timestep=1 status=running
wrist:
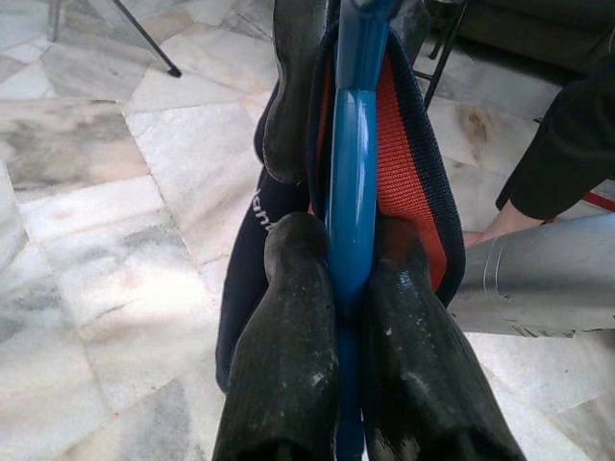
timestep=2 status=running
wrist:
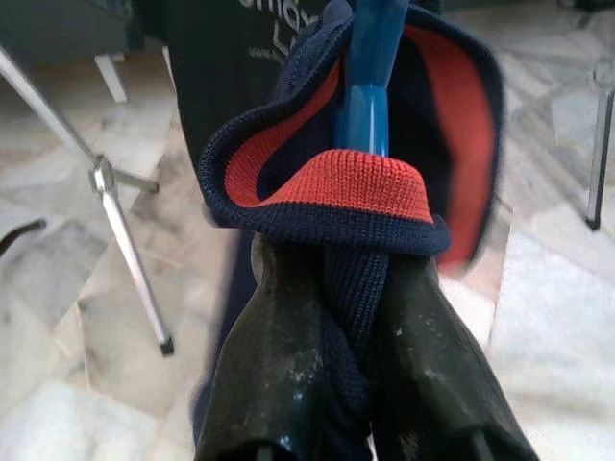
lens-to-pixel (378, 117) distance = 90 millimetres
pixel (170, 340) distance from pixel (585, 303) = 921 millimetres
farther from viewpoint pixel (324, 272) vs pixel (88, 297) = Pixel (88, 297)
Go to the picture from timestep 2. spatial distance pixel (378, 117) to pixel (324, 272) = 43 millimetres
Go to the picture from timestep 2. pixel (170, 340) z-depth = 789 millimetres
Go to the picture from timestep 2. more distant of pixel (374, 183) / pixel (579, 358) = Pixel (579, 358)
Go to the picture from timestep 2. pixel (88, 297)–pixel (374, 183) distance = 945 millimetres
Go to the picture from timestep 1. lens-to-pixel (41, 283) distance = 830 millimetres
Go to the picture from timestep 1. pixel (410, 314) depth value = 65 millimetres
